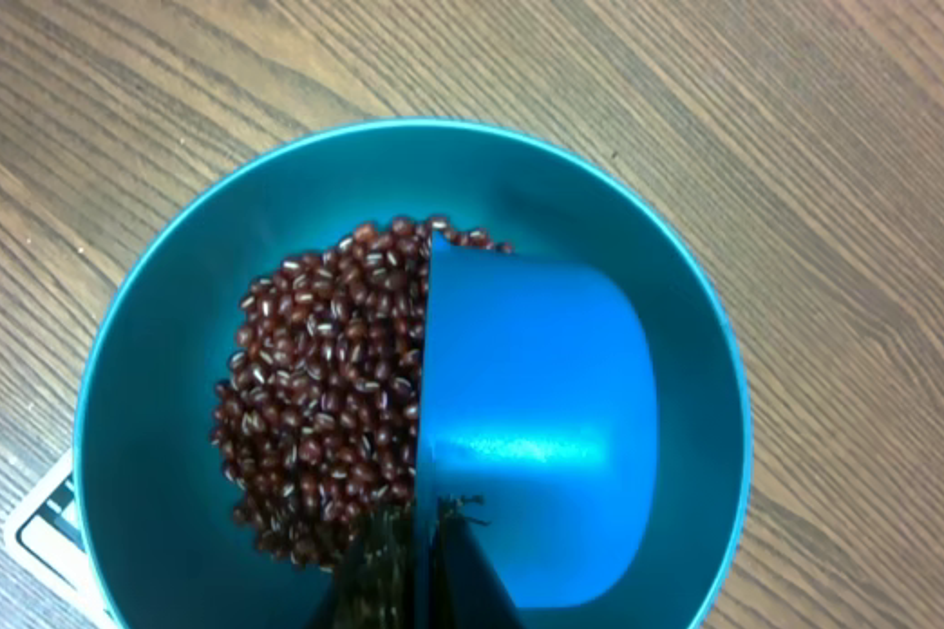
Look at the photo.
Fingertips: closer than 40 centimetres to the scale at column 44, row 534? Return a boolean.
=> True
For the bowl at column 201, row 595, what's the left/right correction for the gripper? I need it in cm.
=> 6.5 centimetres left.
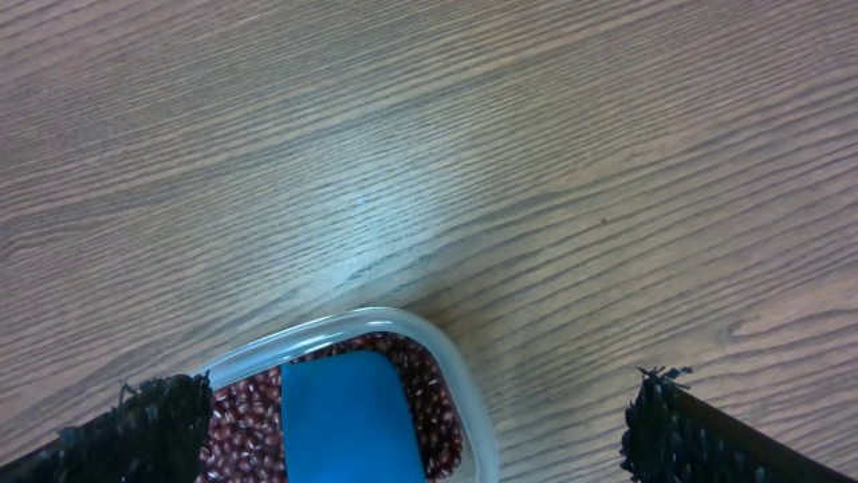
Fingertips: closer than 4 centimetres to the small blue scoop? Return a boolean.
=> False
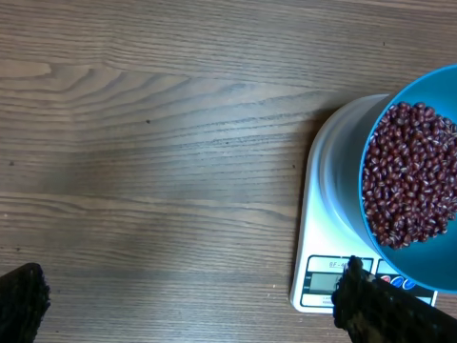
Fingertips: closer than 60 centimetres to the bowl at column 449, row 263? Return a boolean.
=> True
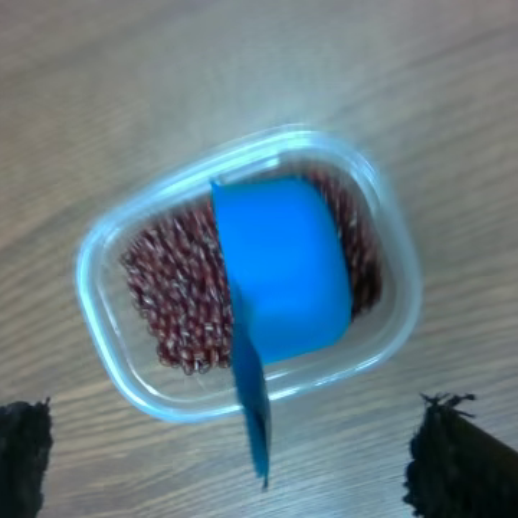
Fingertips: closer than 15 centimetres to the small blue scoop at column 275, row 223? Return a boolean.
=> True
